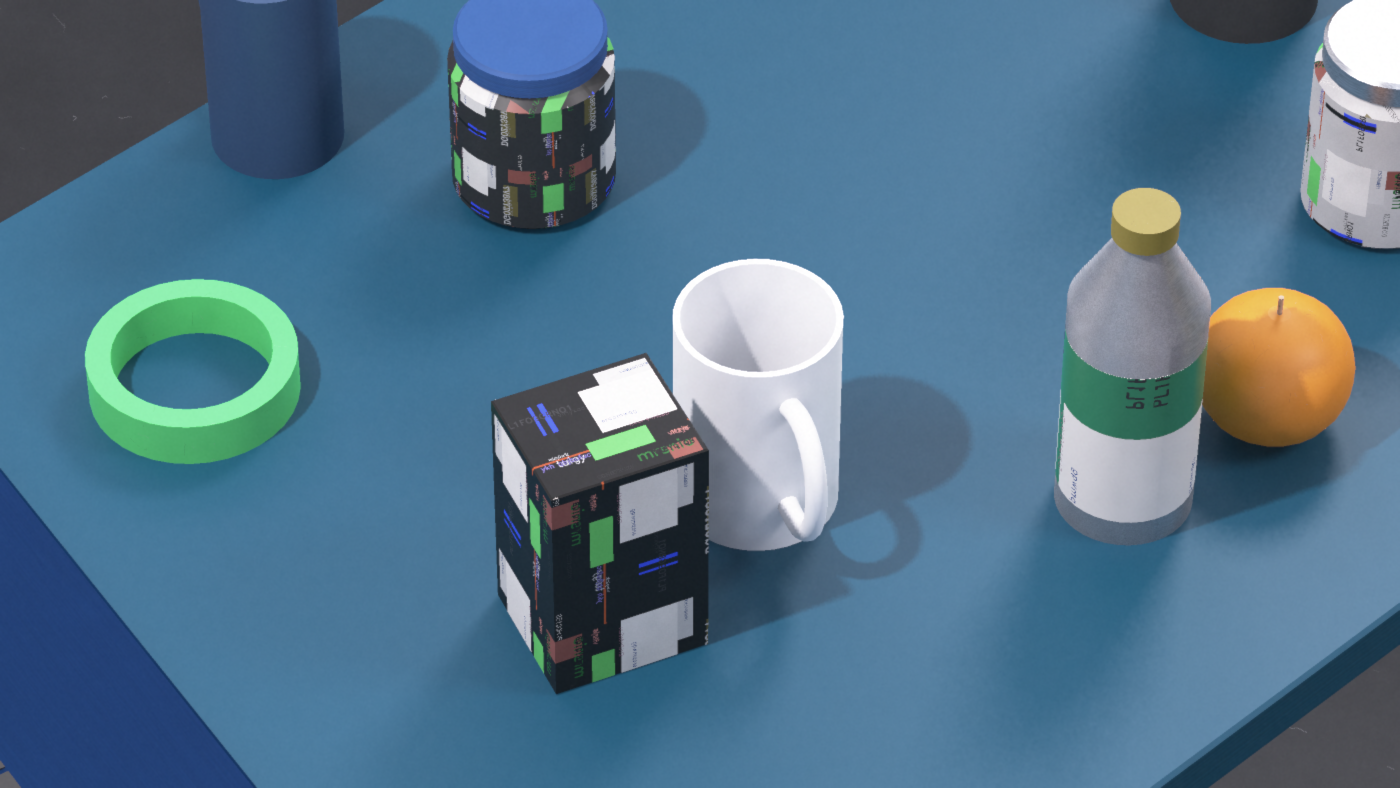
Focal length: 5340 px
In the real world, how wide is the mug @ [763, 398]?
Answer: Close to 0.07 meters.
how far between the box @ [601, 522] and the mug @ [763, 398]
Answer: About 0.11 meters apart.
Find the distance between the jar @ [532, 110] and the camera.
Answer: 2.54 meters.
